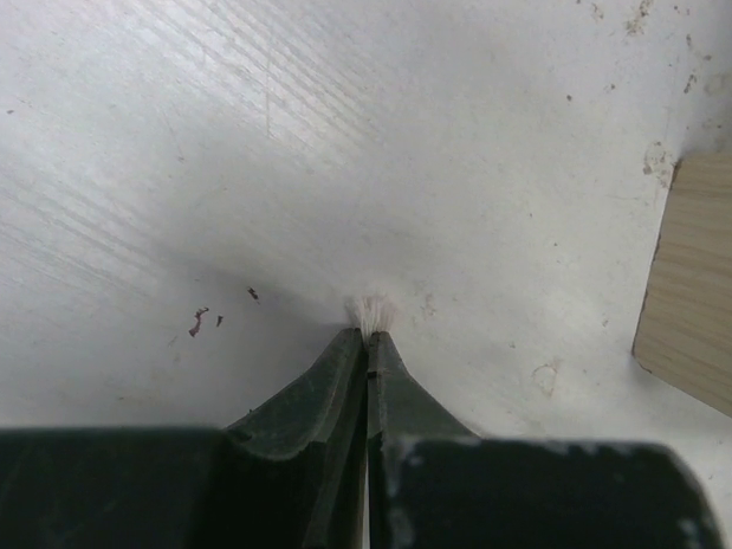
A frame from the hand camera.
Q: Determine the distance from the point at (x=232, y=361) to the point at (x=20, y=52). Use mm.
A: roughly 88 mm
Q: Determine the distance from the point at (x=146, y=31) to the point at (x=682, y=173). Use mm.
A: roughly 163 mm
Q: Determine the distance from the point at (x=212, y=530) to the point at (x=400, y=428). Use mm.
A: roughly 46 mm
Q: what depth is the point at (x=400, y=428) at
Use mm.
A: I'd estimate 77 mm.
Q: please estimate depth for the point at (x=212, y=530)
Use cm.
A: Approximately 3.3 cm.
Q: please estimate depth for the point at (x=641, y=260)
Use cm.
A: That's 17.2 cm.
